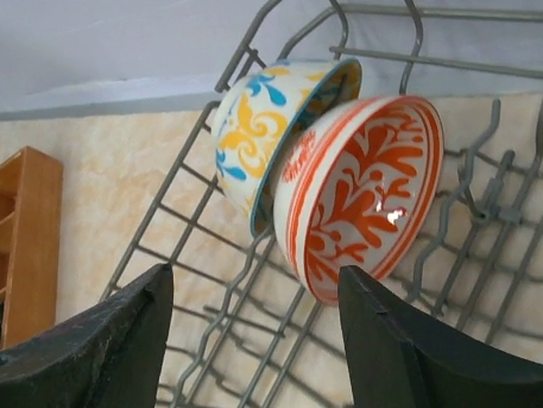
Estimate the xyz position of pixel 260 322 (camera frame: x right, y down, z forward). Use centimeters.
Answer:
(-0.8, 8.3, 32.3)

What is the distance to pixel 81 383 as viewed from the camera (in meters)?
0.07

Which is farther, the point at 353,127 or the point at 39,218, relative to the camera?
the point at 39,218

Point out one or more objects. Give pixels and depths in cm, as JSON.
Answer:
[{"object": "swirl bowl", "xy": [257, 131], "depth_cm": 23.6}, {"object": "frond bowl", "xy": [364, 189], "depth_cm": 28.8}]

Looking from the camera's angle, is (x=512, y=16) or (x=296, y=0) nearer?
(x=512, y=16)

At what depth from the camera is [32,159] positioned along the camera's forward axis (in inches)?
20.26

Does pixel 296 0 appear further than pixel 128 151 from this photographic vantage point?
No

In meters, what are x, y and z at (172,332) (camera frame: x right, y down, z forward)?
(-0.078, 0.101, 0.364)

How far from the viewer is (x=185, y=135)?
45.0 centimetres

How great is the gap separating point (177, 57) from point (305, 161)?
302 millimetres

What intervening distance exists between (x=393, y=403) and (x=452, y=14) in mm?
252

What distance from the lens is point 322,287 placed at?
24.3 centimetres

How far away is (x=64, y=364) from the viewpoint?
0.07 m

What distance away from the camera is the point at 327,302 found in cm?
23.7

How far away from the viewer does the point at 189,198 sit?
413 millimetres

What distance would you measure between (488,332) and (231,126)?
175 mm

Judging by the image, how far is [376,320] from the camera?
10.2 centimetres
